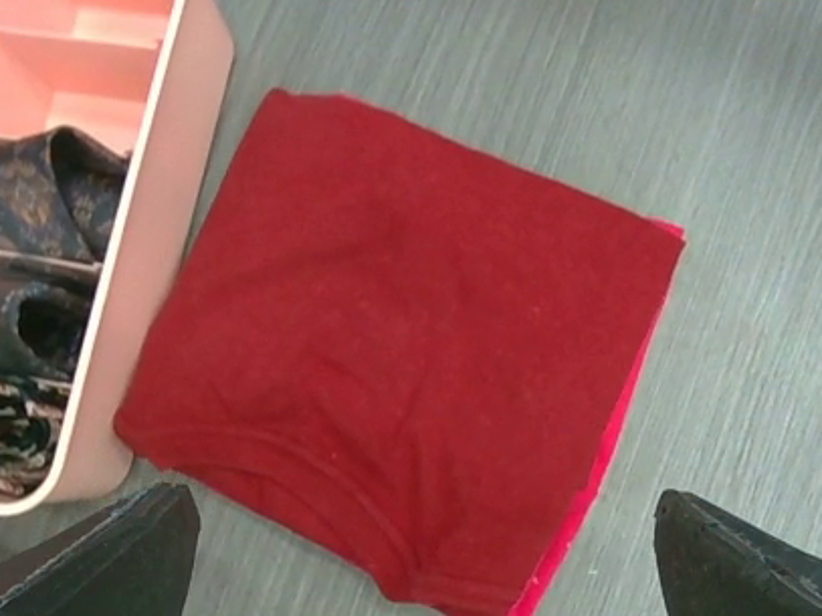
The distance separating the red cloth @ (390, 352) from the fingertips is 25.4 cm.
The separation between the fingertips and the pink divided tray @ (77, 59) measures 40.0 cm.
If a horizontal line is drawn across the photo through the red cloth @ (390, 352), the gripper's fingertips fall below it.
